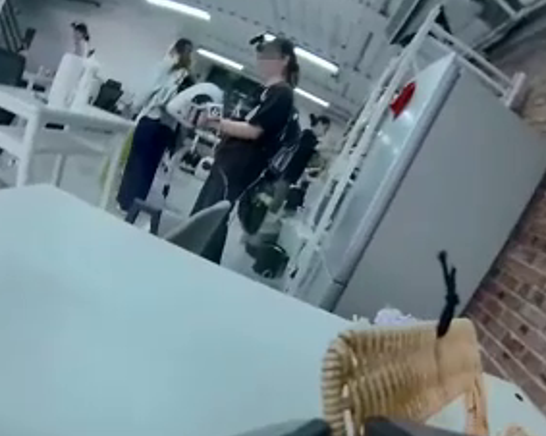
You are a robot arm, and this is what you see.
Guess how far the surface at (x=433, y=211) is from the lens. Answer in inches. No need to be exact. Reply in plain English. From where the picture was taken, the surface at (x=433, y=211) is about 34 inches away.
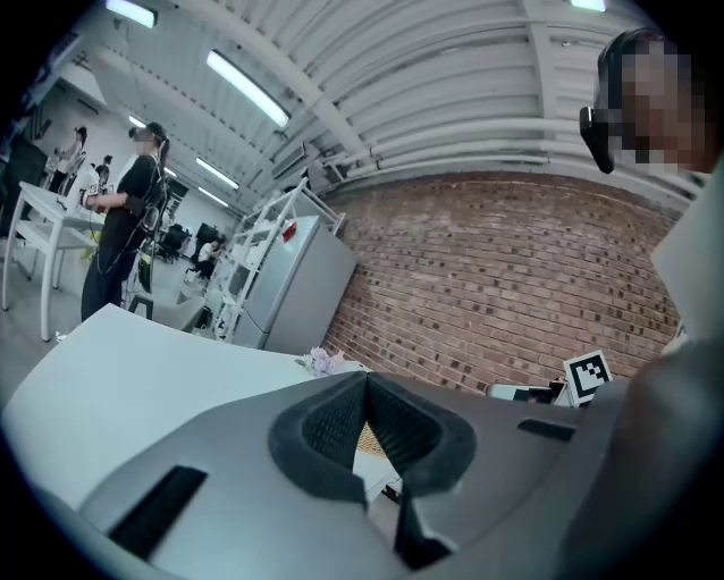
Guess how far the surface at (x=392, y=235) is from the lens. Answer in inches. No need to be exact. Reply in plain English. From where the picture was taken, the surface at (x=392, y=235) is about 58 inches away.
